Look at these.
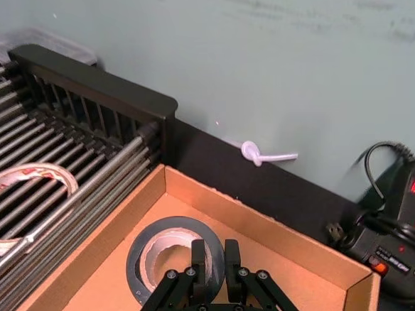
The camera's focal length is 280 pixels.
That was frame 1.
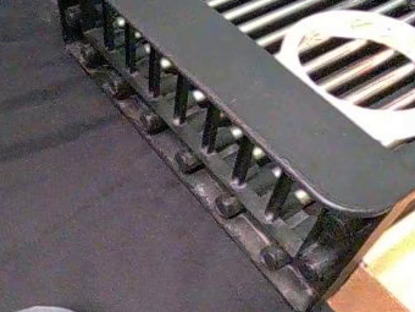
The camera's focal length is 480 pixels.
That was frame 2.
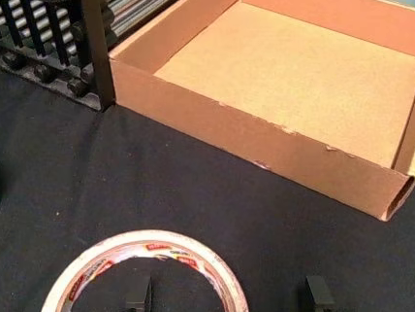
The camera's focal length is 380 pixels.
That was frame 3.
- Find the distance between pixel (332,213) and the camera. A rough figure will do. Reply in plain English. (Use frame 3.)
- 221 millimetres or so.
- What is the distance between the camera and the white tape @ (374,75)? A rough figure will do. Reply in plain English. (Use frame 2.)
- 307 millimetres from the camera.
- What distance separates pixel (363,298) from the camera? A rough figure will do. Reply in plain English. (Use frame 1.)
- Roughly 198 millimetres from the viewpoint.
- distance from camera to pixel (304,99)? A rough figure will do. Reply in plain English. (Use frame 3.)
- Depth: 291 millimetres.
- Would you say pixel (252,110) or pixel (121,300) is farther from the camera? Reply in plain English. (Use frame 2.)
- That's pixel (121,300).
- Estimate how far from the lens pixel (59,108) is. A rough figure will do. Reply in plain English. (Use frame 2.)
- It's roughly 272 millimetres from the lens.
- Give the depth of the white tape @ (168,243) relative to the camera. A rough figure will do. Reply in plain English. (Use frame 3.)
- Estimated at 197 millimetres.
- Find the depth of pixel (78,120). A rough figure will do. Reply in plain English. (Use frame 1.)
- The camera is 327 millimetres from pixel (78,120).
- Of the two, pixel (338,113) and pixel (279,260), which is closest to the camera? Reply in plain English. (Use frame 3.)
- Pixel (279,260), I think.
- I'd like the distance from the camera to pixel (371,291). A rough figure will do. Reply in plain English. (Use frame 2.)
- I'd say 182 millimetres.
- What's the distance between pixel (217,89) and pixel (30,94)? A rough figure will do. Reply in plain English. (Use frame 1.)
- It comes to 229 millimetres.
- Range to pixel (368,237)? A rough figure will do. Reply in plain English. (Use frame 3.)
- About 210 millimetres from the camera.
